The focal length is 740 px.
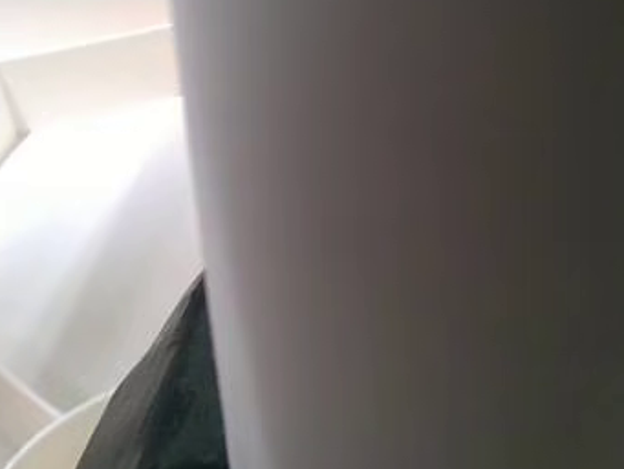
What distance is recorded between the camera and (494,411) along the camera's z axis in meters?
0.060

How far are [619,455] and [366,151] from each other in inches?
1.29

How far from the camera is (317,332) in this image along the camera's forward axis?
0.062 meters

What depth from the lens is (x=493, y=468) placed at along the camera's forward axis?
0.063m

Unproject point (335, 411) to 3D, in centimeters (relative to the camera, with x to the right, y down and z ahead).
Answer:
(0.2, 1.5, 6.5)

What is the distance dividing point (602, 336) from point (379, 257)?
0.018 meters

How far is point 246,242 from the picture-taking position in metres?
0.063

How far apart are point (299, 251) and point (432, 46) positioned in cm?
2.0

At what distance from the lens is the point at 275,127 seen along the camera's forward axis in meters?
0.058

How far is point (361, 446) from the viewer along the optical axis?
6.5cm

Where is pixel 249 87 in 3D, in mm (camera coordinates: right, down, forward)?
(-5, -12, 58)

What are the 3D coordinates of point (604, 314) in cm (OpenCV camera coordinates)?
(2.2, 0.6, 5.4)

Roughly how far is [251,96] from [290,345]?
2.1cm

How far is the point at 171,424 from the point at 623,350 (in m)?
0.040

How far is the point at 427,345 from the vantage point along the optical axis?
5.9 centimetres

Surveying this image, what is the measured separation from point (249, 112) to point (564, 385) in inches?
1.30

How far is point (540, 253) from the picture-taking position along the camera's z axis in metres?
0.053

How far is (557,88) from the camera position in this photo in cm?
4.8
